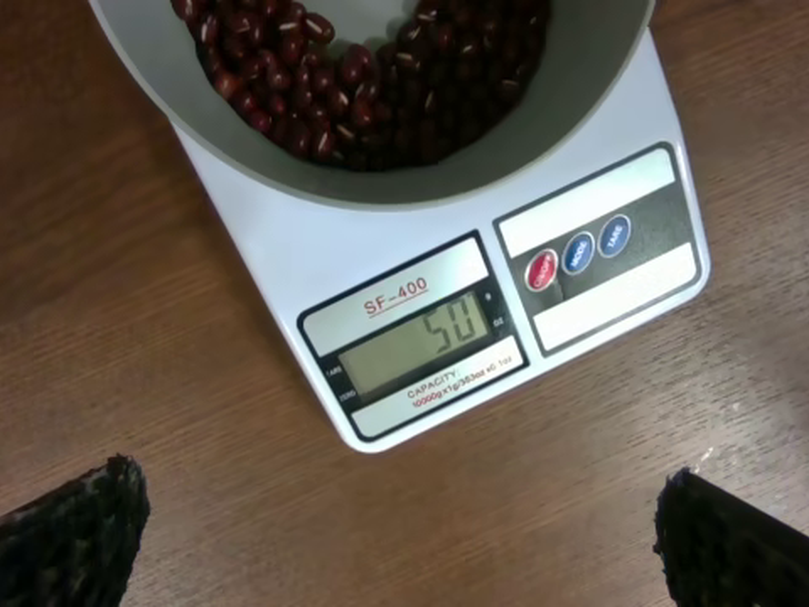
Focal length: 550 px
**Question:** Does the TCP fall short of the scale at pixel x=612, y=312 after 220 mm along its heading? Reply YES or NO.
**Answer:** NO

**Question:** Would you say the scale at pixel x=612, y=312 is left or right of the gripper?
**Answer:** Right

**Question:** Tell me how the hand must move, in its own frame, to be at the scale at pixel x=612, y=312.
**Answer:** Right 75 mm, down 20 mm, forward 111 mm

